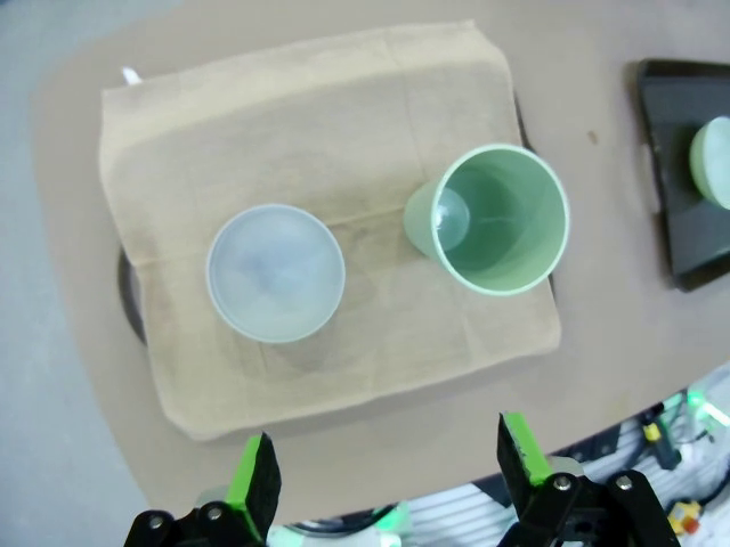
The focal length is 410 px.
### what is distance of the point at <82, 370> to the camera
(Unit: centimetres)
36.9 cm

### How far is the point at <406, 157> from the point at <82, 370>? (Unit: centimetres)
40.3 cm

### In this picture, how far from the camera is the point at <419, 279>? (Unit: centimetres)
40.4 cm

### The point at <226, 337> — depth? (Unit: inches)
15.1 in

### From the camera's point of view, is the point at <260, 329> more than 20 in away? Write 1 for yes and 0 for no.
0

